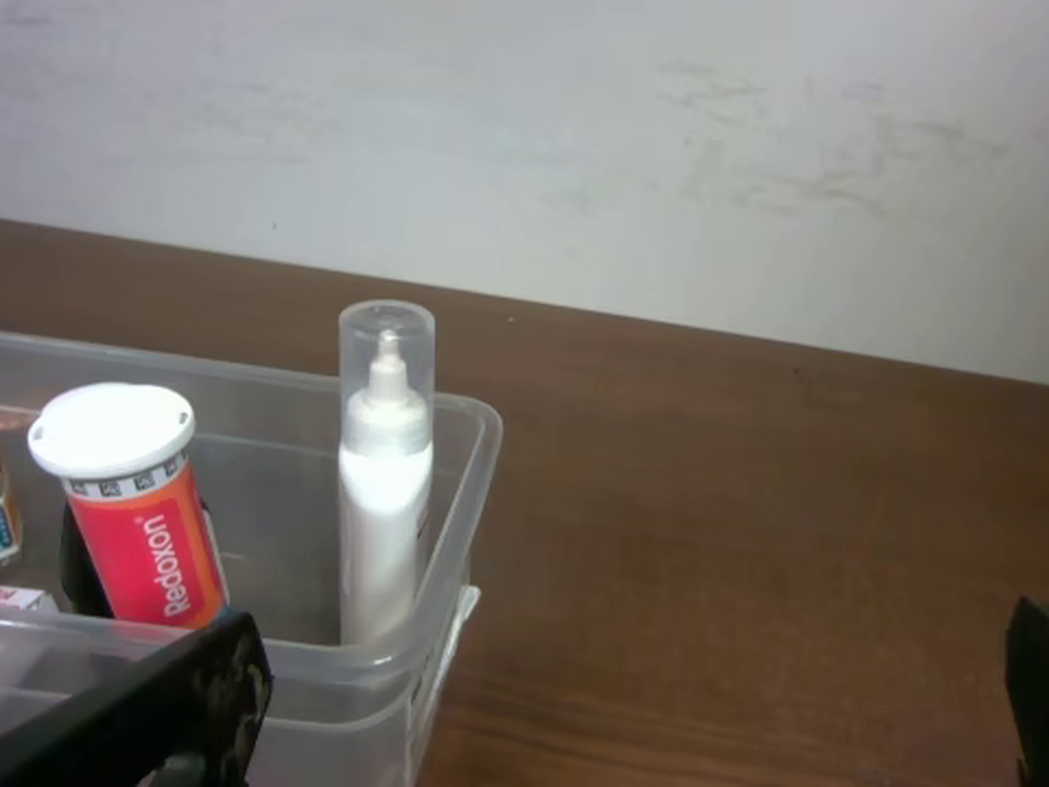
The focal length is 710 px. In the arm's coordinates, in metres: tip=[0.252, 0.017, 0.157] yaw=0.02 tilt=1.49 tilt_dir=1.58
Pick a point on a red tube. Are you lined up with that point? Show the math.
Red tube: pixel (130, 525)
Spot straight below the gripper: below the image
Offset right in the image ≈ -0.116 m
Offset up in the image ≈ 0.074 m
Image right, in the arm's axes = (cos(yaw), sin(yaw)) = (cos(0.02), sin(0.02)) = (1.000, 0.020)
Image up, in the arm's axes = (-sin(yaw), cos(yaw)) = (-0.020, 1.000)
Move = offset right × image right + offset up × image up = -0.116 × (1.000, 0.020) + 0.074 × (-0.020, 1.000) = (-0.117, 0.072) m
New position = tip + move = (0.252, 0.017) + (-0.117, 0.072) = (0.135, 0.089) m
Distance to move = √((-0.117)² + 0.072²) = 0.137 m
Lined up (within 0.02 m)? 0.137 ≥ 0.02, so no
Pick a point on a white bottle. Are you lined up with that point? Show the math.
White bottle: pixel (383, 492)
Spot straight below the gripper: below the image
Offset right in the image ≈ -0.065 m
Offset up in the image ≈ 0.121 m
Image right, in the arm's axes = (cos(yaw), sin(yaw)) = (cos(0.02), sin(0.02)) = (1.000, 0.020)
Image up, in the arm's axes = (-sin(yaw), cos(yaw)) = (-0.020, 1.000)
Move = offset right × image right + offset up × image up = -0.065 × (1.000, 0.020) + 0.121 × (-0.020, 1.000) = (-0.067, 0.120) m
New position = tip + move = (0.252, 0.017) + (-0.067, 0.120) = (0.185, 0.137) m
Distance to move = √((-0.067)² + 0.120²) = 0.137 m
Lined up (within 0.02 m)? 0.137 ≥ 0.02, so no
